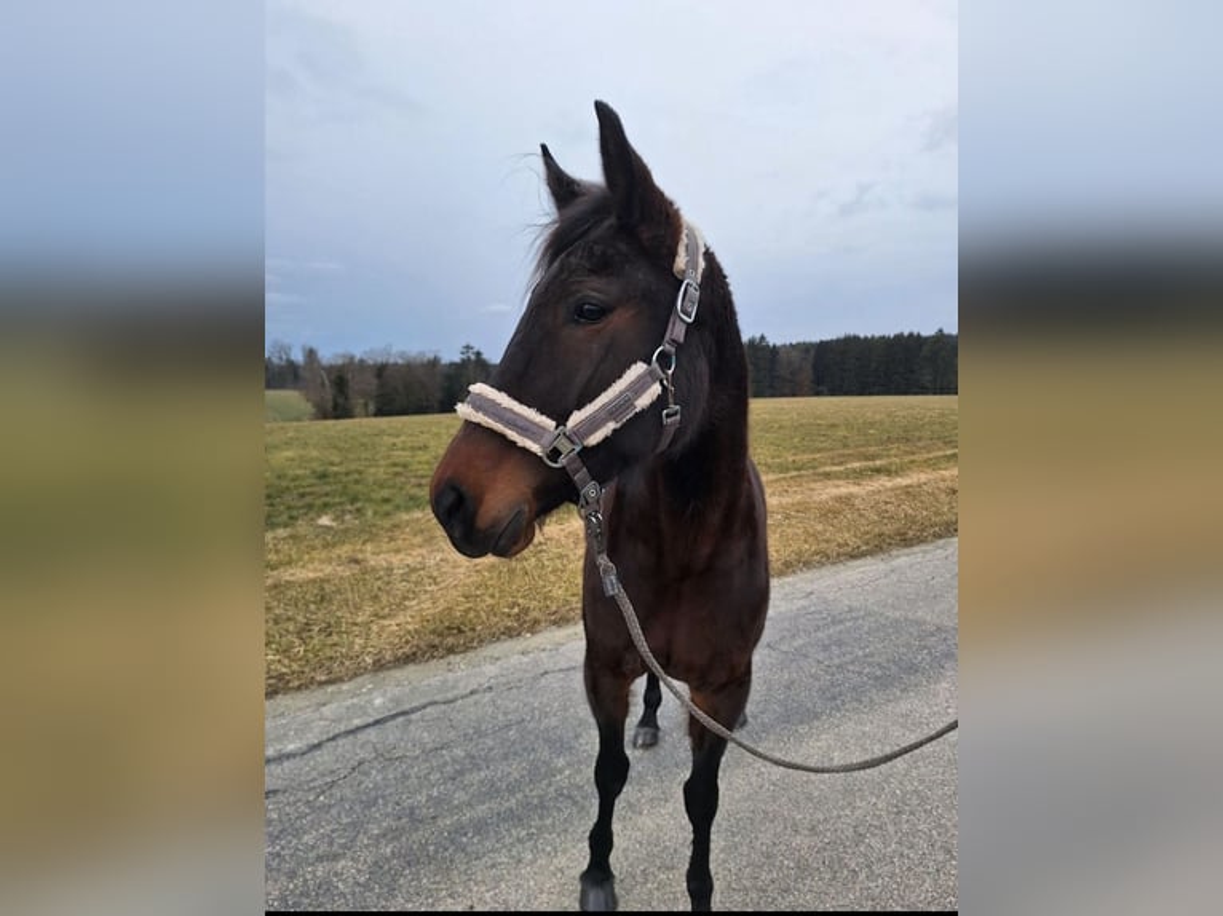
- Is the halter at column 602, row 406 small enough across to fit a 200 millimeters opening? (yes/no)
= no
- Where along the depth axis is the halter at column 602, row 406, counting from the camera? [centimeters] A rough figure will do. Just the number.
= 109
